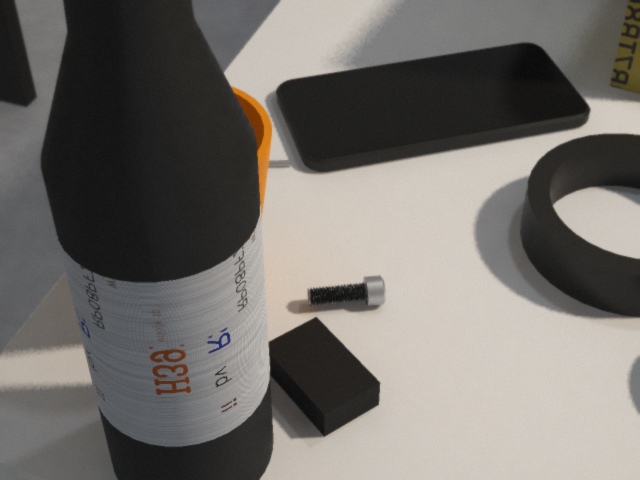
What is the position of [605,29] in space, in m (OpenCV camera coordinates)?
(0.165, -0.122, 0.592)

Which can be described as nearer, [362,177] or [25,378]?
[25,378]

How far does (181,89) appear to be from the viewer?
25.5cm

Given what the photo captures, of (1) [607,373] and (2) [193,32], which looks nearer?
(2) [193,32]

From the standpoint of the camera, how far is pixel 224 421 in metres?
0.330

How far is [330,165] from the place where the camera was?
493mm

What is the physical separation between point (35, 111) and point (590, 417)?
5.679 feet

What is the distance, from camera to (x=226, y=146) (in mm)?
270

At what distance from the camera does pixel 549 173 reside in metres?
0.457

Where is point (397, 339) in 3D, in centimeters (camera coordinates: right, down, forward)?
(3.2, 4.1, 41.7)

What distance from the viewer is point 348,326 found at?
423mm

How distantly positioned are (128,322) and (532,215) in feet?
0.691

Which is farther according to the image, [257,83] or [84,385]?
[257,83]

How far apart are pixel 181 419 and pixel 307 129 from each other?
22.1 cm

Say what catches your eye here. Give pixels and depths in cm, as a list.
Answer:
- phone (428,106): 52.2 cm
- block (322,376): 38.6 cm

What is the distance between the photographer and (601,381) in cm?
40.1

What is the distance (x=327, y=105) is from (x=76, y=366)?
7.65 inches

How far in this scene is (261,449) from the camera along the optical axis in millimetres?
360
